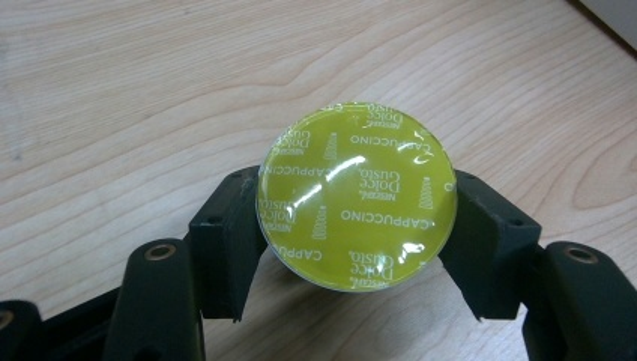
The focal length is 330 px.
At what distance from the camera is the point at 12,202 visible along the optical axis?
0.432 ft

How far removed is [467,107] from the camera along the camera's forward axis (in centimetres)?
16.2

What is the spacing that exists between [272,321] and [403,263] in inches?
2.48

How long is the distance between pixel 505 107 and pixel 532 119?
0.046ft

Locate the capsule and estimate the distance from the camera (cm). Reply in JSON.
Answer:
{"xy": [356, 197], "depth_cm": 8.1}

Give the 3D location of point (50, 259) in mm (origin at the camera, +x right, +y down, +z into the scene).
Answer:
(-102, 30, 123)

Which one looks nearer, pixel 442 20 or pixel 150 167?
pixel 150 167

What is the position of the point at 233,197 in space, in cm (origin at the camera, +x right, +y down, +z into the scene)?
(-2.1, 0.4, 8.0)

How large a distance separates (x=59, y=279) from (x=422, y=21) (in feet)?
0.694

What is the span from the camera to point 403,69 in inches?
6.68

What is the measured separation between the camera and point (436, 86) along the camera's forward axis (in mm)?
166

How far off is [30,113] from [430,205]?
0.177 m

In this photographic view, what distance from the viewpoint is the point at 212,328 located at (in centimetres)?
11.6

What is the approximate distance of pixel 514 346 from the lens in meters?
0.118

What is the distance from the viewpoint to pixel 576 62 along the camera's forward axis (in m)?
0.178

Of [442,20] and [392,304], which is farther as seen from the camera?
[442,20]

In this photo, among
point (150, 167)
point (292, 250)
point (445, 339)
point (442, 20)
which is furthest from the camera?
point (442, 20)

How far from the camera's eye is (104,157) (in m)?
0.141
